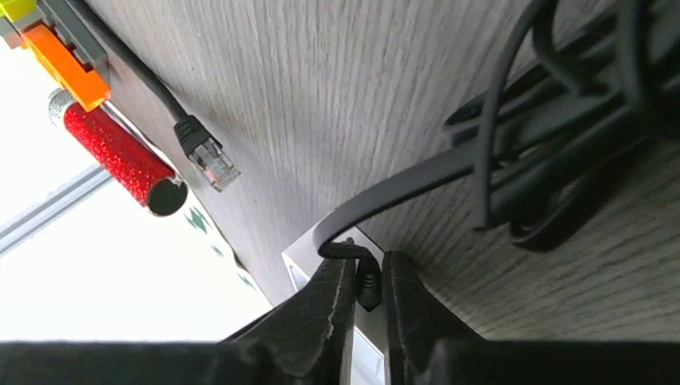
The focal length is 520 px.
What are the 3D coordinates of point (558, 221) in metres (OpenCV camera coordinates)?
(0.031, 0.004, 0.071)

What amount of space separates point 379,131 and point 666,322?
6.2 cm

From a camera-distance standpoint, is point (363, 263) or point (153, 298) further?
point (153, 298)

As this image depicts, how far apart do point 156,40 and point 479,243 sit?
0.522 ft

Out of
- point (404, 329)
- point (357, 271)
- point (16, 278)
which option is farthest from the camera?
point (16, 278)

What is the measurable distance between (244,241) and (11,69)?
415 mm

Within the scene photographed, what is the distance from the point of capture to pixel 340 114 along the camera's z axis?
11.7 centimetres

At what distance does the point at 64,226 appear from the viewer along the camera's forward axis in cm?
84.3

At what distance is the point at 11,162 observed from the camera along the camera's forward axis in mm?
740

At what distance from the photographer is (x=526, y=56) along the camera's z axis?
0.204 feet

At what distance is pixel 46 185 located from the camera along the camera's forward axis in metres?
0.832

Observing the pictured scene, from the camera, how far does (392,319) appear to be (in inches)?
3.96

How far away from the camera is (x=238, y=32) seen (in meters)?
0.133

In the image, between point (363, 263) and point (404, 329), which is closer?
point (404, 329)

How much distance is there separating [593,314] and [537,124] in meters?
0.045

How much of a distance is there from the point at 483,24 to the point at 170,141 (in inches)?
13.20

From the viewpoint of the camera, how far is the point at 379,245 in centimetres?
15.3

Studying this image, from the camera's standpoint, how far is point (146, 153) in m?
0.472

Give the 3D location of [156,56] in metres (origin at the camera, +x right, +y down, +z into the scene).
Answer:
(-0.077, -0.057, 0.223)

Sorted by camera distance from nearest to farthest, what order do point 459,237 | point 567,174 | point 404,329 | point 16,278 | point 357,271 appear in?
point 567,174 < point 404,329 < point 459,237 < point 357,271 < point 16,278

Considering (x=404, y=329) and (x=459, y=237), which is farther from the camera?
(x=459, y=237)

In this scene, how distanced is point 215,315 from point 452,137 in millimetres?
778

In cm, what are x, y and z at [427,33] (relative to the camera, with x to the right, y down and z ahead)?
(1.3, -2.3, 7.5)
